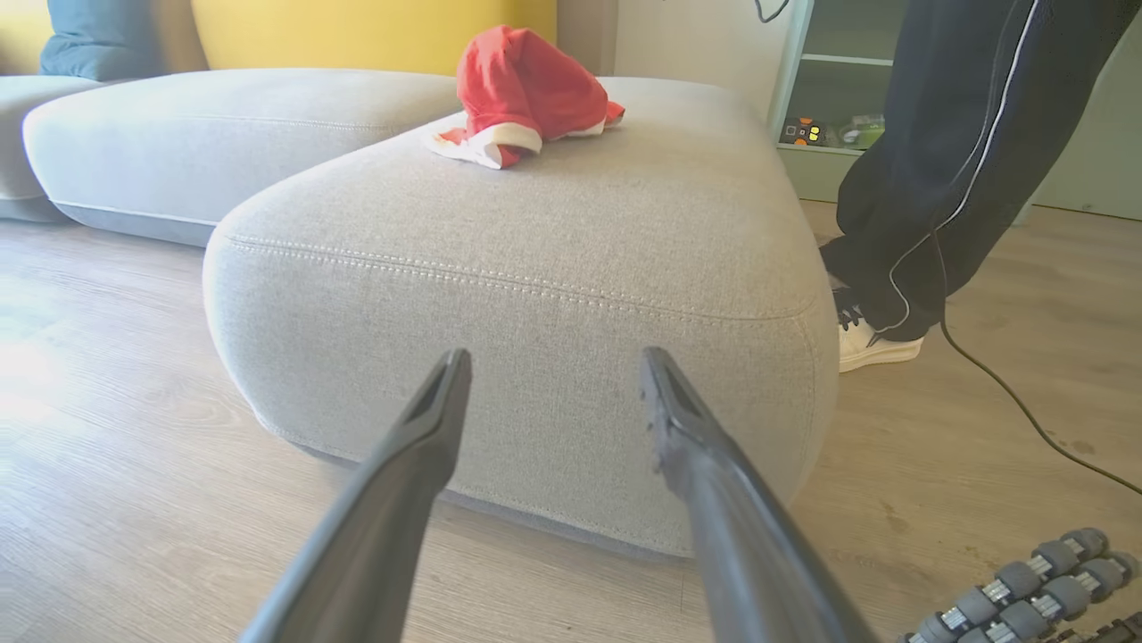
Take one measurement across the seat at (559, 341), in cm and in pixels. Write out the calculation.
Actual size ≈ 55.7 cm
Opposite edges: (262, 424), (823, 268)
Apparent size = √((823 - 262)² + (424 - 268)²) = 582 px
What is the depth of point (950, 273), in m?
0.643
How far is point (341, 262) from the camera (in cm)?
34.6
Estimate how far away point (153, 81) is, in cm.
100.5
